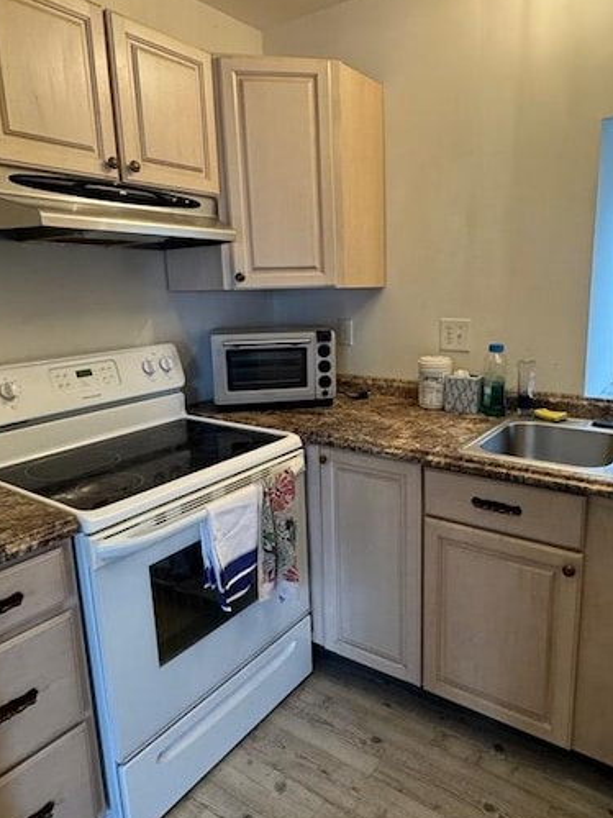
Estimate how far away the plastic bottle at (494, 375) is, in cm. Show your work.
Endpoints: (493, 342), (492, 417)
Actual size ≈ 26.9 cm
Size in pixels = √((493 - 492)² + (417 - 342)²) = 75 px
Focal length ≈ 580 px
Distance = focal length × actual size / size in pixels = 580 × 26.9 / 75 = 208.0 cm
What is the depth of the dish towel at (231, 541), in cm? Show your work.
Endpoints: (236, 489), (231, 612)
Actual size ≈ 33.6 cm
Size in pixels = √((236 - 231)² + (612 - 489)²) = 123 px
Distance = focal length × actual size / size in pixels = 580 × 33.6 / 123 = 158.4 cm
